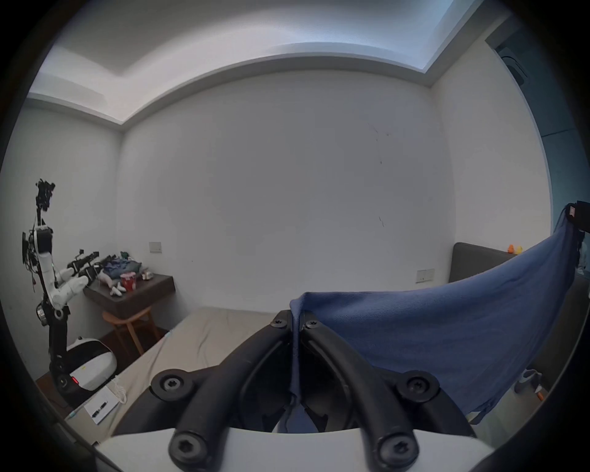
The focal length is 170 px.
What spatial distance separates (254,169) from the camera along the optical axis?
41.64 inches

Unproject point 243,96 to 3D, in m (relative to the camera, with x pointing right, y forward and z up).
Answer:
(-0.393, 1.004, 1.059)

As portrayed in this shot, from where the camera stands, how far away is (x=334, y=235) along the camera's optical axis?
3.474 feet

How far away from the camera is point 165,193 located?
1135 millimetres

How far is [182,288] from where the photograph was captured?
47.78 inches

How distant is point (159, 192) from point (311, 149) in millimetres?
1249

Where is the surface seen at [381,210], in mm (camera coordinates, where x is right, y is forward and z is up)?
(543, 1015, 164)

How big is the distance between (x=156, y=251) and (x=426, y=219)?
2131 mm

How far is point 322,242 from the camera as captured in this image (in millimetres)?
1070

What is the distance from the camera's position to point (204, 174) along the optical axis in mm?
1091

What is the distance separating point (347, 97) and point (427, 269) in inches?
53.43

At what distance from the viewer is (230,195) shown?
109.0cm

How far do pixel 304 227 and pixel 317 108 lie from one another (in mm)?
829

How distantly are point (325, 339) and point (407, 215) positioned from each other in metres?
1.194

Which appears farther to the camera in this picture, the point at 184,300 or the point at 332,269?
the point at 184,300

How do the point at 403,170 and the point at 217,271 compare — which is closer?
the point at 403,170

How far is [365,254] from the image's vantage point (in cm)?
105.3

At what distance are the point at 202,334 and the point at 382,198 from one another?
138.8 cm

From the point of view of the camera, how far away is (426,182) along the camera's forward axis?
0.958 metres

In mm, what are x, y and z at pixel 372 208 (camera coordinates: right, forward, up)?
(484, 1020, 176)

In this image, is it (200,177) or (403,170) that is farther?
(200,177)
